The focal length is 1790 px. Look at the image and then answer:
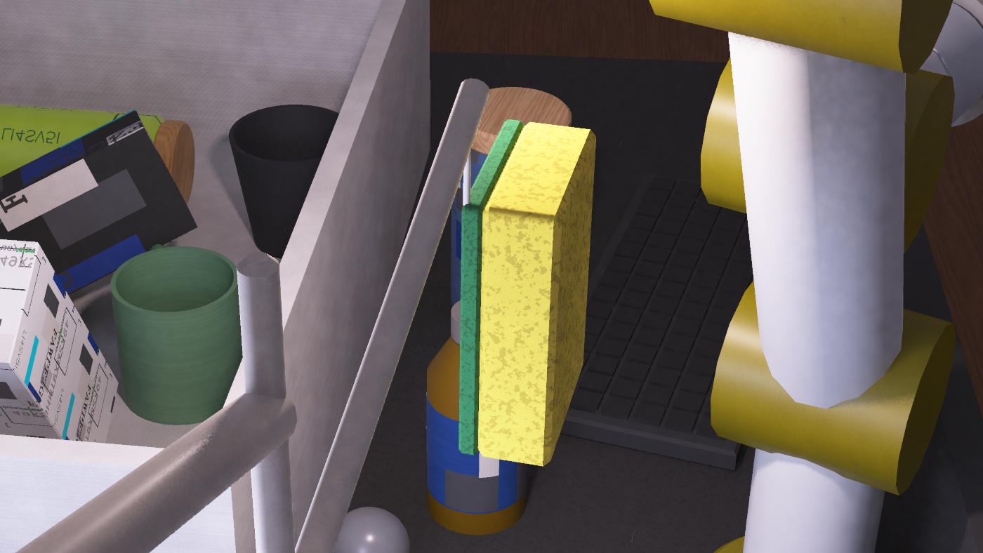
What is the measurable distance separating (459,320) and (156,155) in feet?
0.890

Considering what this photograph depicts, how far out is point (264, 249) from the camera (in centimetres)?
120.6

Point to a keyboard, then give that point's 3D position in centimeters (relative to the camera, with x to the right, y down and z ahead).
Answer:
(661, 324), at (10.6, 3.0, 112.0)

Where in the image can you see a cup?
(278, 180)

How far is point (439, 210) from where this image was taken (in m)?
0.476

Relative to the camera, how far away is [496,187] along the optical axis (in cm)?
53.0

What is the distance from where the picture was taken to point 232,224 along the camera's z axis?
123.9 cm

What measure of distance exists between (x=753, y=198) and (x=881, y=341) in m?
0.102

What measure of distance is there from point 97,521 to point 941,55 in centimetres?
61.9

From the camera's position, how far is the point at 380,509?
3.047ft

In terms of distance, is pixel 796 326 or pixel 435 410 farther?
pixel 435 410

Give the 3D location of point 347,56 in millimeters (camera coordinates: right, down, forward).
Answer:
(-104, -159, 1291)

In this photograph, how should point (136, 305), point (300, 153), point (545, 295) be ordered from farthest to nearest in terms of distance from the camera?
point (300, 153)
point (136, 305)
point (545, 295)

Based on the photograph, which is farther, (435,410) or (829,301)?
(435,410)

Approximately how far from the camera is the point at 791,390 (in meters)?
0.781

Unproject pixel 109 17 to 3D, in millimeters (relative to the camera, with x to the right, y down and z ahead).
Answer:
(-276, -187, 1296)

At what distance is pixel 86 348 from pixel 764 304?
39.0 cm

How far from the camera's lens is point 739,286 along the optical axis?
1158mm

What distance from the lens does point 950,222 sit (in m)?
2.557
